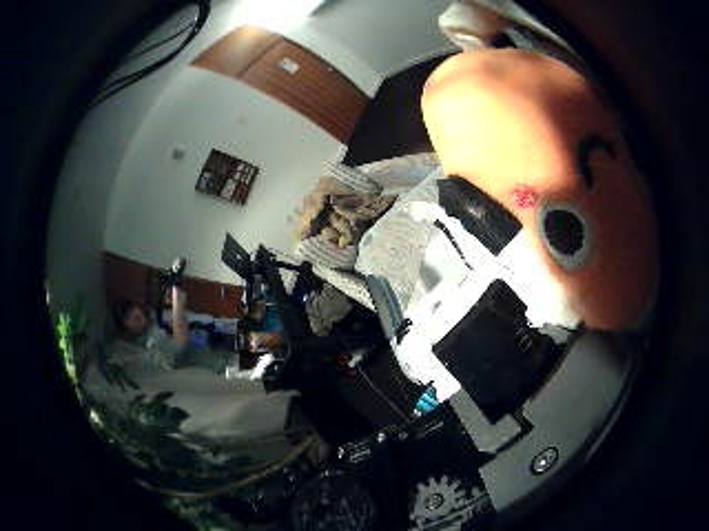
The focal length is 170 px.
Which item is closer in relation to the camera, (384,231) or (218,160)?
(384,231)

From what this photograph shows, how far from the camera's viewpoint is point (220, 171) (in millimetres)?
1525

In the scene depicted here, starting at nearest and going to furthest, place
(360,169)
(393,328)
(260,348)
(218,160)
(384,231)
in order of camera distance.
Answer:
1. (393,328)
2. (384,231)
3. (260,348)
4. (360,169)
5. (218,160)

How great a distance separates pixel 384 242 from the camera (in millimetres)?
358

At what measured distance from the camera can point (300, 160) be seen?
2.154m

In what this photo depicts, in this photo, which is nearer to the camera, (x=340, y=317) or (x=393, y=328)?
(x=393, y=328)

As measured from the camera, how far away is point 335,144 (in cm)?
239.1

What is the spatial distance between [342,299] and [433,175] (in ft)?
3.773

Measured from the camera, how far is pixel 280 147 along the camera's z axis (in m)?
1.920

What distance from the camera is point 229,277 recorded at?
78.77 inches

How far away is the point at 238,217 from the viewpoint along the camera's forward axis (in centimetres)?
189.0

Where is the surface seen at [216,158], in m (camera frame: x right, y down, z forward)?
(-1.627, -1.251, 1.441)

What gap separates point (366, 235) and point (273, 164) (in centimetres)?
232.6

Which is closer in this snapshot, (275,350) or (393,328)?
(393,328)

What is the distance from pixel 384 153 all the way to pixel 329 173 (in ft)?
4.230

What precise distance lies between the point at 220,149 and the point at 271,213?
111.9 centimetres

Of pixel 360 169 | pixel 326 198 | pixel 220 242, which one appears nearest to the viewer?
pixel 326 198

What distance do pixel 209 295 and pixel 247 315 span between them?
1.453 metres

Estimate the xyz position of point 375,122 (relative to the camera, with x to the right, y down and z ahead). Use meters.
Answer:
(0.387, -2.179, 2.122)

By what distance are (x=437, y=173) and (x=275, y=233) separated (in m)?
2.374

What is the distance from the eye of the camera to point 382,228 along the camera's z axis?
1.095 feet

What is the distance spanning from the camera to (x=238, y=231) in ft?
6.349

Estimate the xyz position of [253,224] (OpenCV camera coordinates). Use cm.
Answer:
(-131.7, -50.2, 204.2)
